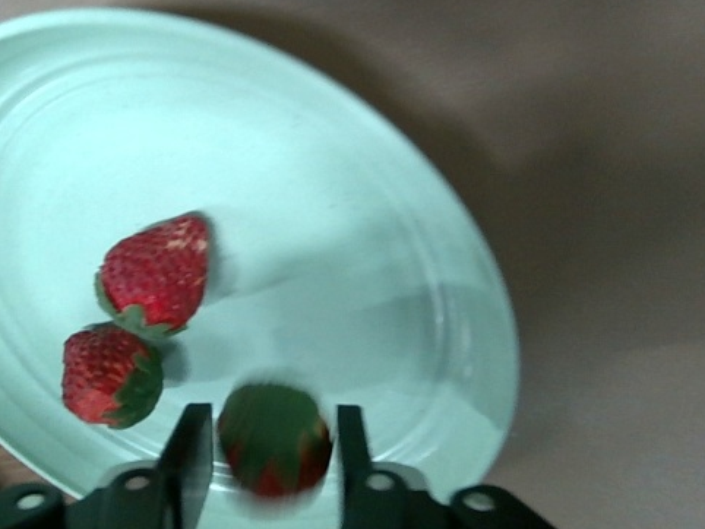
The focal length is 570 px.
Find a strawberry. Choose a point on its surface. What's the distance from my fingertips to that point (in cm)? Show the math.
Where the fingertips would meet: at (271, 436), depth ≈ 16.4 cm
Strawberry: at (113, 373), depth ≈ 17.9 cm
Ahead = object depth - fingertip depth = 17.9 - 16.4 = 1.5 cm
Right of the fingertips ≈ -5.1 cm
Down from the fingertips ≈ -1.4 cm
Distance = √(ahead² + right² + down²) = √(1.5² + (-5.1)² + (-1.4)²) = 5.5 cm
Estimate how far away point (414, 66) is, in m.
0.137
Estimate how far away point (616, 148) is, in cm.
13.6
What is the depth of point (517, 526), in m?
0.101
